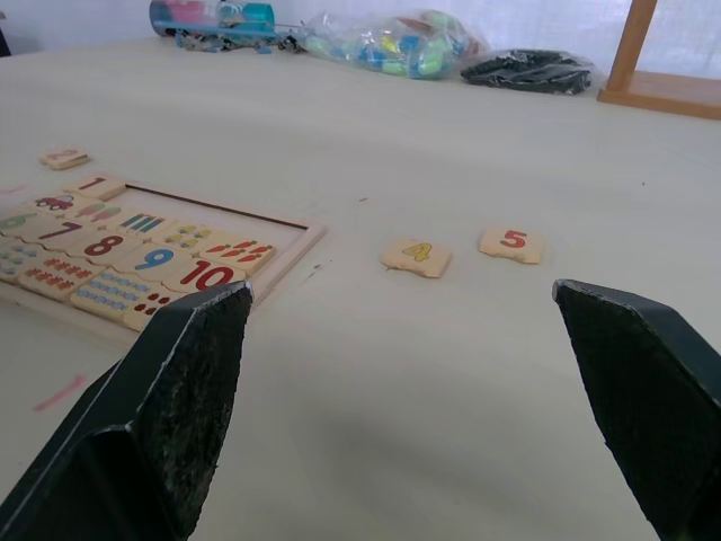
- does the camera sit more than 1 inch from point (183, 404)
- yes
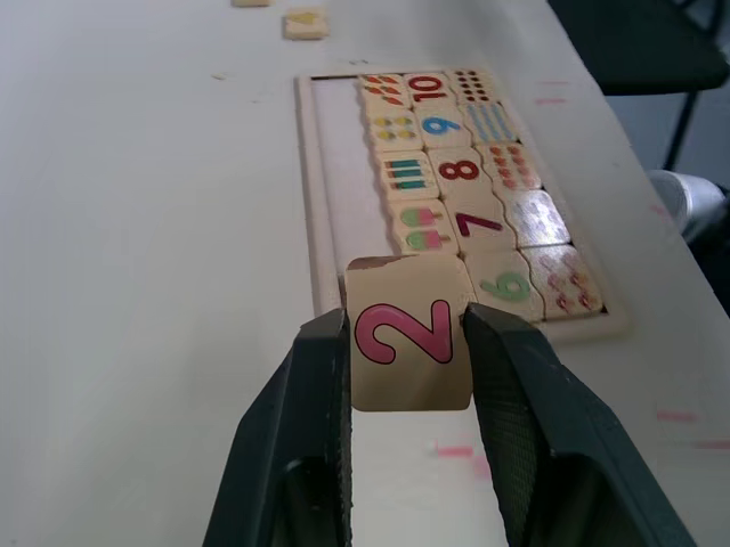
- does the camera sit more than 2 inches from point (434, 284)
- yes
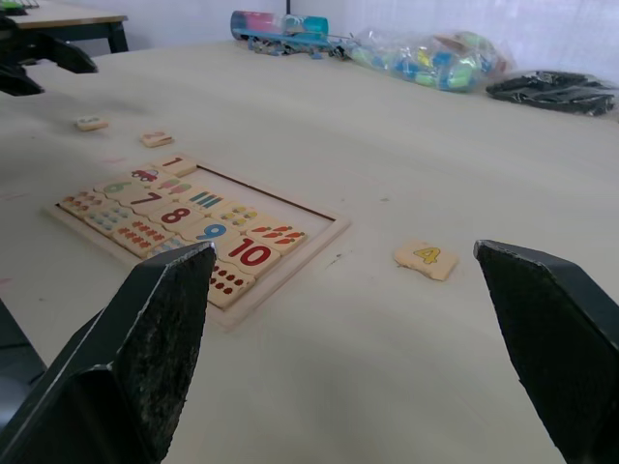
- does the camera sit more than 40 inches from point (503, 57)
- no
